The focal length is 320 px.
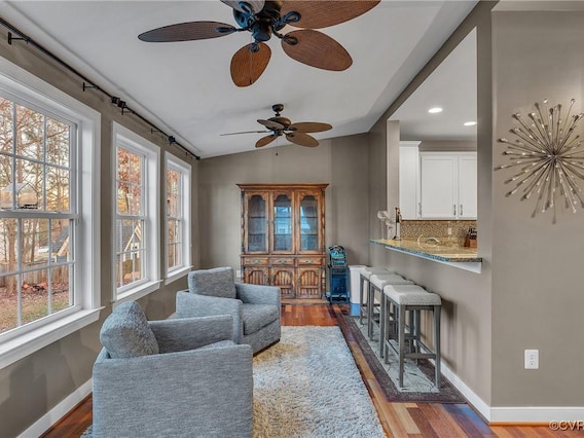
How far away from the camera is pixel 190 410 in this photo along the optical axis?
5.57 ft

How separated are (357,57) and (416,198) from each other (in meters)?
2.45

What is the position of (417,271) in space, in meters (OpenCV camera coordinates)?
(1.28, 0.54, 3.30)

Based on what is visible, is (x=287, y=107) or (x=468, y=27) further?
(x=287, y=107)

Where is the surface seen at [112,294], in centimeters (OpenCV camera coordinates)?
(-157, 66, 277)

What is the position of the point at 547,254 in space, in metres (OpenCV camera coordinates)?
(1.66, 0.23, 2.12)

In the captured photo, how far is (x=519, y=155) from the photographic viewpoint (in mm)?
2110

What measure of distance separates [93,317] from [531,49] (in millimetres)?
3617

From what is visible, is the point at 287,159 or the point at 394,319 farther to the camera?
the point at 287,159

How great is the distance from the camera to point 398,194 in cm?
435

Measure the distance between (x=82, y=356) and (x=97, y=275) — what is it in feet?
1.97

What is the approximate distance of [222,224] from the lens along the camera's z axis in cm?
560

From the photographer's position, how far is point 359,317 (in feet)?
14.0

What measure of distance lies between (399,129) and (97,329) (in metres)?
4.16

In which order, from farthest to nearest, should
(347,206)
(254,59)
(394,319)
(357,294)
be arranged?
(347,206) → (357,294) → (394,319) → (254,59)

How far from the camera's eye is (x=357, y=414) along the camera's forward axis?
215 cm

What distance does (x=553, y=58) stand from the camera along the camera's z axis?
2111mm

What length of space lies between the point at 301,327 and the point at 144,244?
2.11 m

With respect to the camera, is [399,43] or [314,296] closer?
[399,43]

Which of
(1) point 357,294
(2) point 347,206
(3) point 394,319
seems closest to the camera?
(3) point 394,319

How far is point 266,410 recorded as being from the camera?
2208 millimetres

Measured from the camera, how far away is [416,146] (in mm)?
4569

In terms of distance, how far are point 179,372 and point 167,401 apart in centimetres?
16
